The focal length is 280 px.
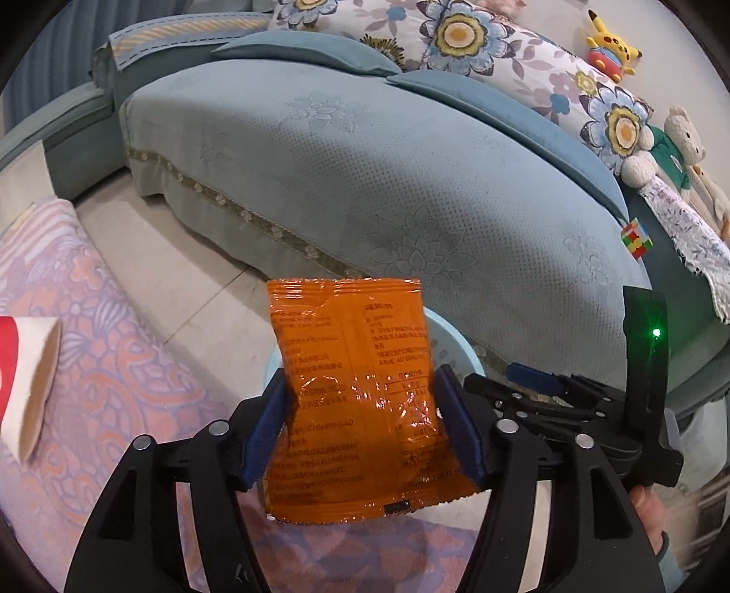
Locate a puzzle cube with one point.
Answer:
(636,240)

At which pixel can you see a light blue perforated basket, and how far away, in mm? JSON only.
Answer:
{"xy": [438, 329], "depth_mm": 382}

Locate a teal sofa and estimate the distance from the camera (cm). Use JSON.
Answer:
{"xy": [365, 183], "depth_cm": 34.1}

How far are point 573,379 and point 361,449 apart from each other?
0.20 m

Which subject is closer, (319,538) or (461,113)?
(319,538)

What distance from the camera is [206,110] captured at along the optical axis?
0.37 meters

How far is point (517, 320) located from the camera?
364 mm

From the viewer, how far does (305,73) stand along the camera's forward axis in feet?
1.54

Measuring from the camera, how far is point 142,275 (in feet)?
1.88

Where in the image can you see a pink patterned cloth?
(114,365)

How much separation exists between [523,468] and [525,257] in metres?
0.31

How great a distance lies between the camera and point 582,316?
0.978ft

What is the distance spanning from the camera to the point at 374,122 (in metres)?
0.35

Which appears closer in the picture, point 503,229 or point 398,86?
point 503,229

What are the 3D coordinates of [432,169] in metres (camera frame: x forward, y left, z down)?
(0.316, -0.084, -0.164)

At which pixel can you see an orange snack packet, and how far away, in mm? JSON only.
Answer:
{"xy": [351, 402], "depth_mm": 102}

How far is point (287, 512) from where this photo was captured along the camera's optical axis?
3.24 inches

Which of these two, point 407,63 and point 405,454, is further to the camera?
point 407,63

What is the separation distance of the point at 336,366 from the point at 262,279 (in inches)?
23.85

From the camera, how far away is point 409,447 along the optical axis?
9.9 cm

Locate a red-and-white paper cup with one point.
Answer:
(32, 379)

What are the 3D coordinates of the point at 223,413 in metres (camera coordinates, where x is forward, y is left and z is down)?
(0.122, 0.072, 0.056)

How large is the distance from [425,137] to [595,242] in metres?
0.31
